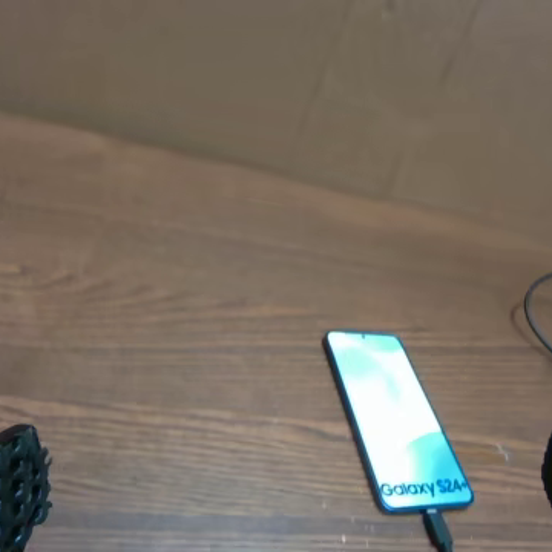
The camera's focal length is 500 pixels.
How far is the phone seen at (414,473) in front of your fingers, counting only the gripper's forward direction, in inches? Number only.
7
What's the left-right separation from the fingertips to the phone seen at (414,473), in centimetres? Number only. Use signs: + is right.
9
